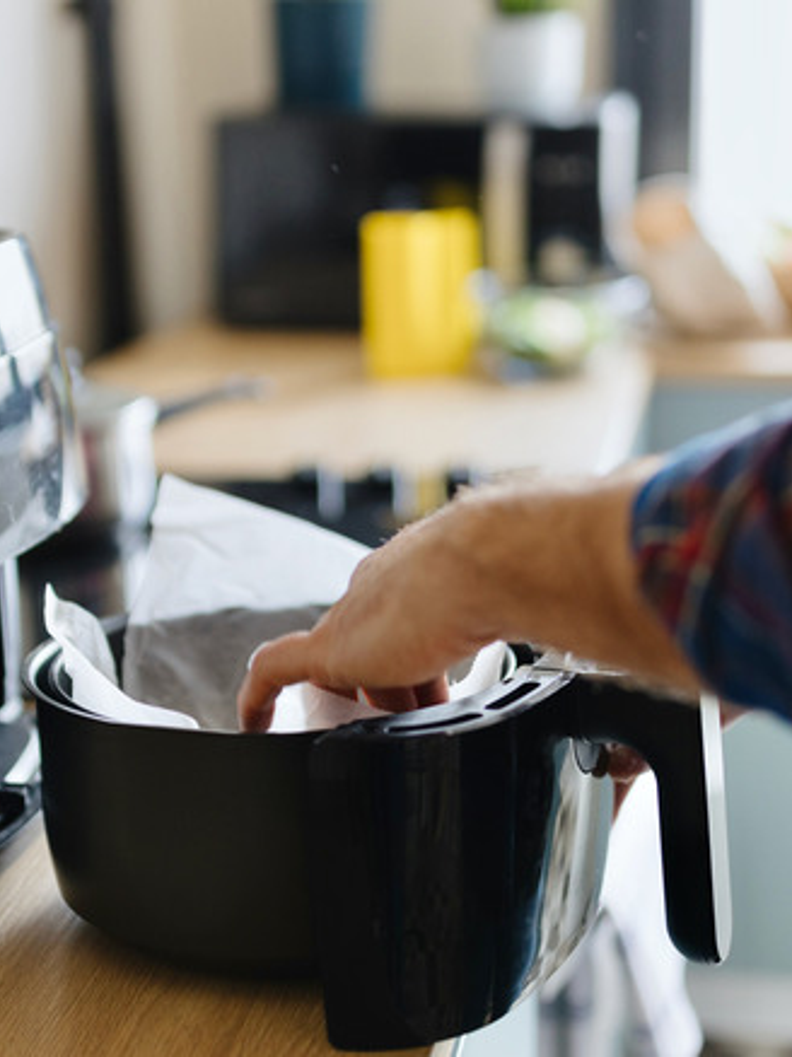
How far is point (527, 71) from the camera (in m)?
2.336
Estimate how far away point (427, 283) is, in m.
2.104
